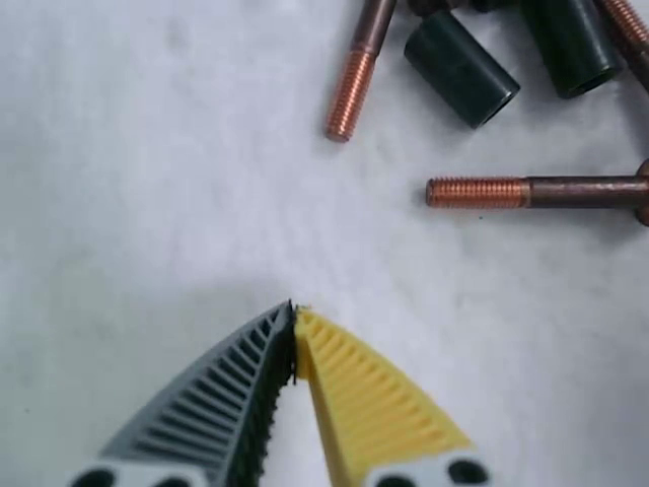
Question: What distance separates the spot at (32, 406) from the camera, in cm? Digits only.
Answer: 13.5

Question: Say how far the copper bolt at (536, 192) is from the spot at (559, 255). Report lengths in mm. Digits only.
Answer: 22

